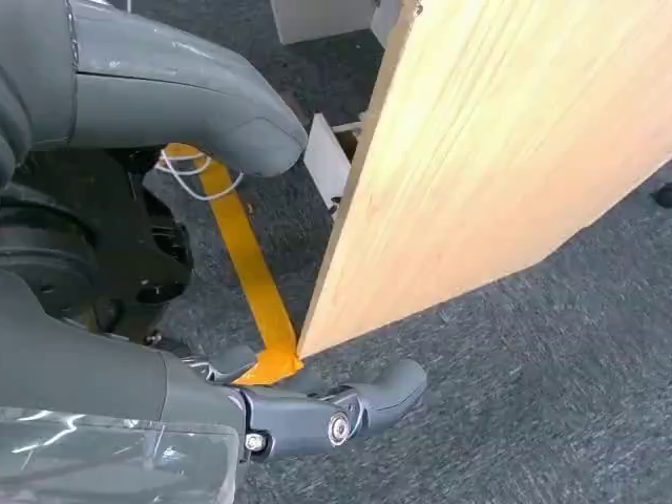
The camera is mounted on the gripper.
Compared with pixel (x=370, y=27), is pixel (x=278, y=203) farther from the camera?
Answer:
no
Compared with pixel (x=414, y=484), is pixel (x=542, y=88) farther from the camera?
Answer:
no
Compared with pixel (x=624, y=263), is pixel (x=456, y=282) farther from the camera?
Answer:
no
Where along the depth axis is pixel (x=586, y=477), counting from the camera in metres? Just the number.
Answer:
0.794
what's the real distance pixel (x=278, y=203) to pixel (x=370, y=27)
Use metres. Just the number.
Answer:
0.649
